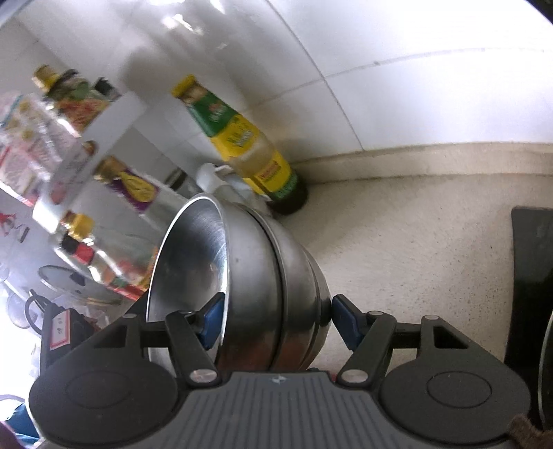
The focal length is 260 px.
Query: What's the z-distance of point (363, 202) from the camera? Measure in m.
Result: 0.349m
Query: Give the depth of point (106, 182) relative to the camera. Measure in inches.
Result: 9.3in
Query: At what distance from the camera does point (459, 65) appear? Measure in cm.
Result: 17.1cm
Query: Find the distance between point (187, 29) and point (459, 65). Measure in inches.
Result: 13.1in
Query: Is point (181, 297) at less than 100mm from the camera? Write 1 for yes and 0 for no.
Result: 0
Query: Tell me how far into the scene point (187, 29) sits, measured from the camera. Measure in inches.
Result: 9.6in
